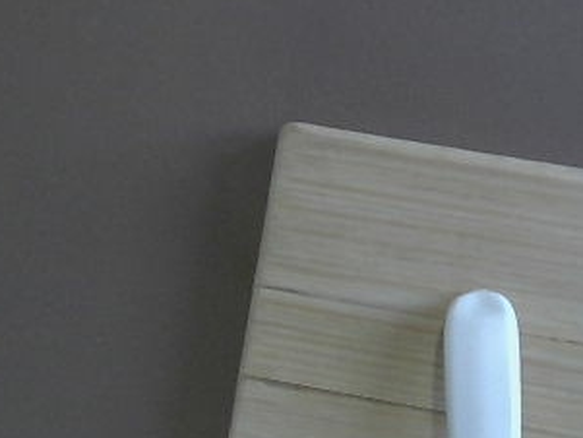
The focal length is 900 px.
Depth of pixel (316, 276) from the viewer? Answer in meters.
0.219 meters
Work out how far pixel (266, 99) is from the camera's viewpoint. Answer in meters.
0.240 meters
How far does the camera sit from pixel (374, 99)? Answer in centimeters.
23.4 centimeters
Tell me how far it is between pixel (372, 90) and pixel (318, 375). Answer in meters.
0.075 meters
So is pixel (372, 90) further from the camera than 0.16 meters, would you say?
yes
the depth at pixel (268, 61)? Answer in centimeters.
24.0 centimeters
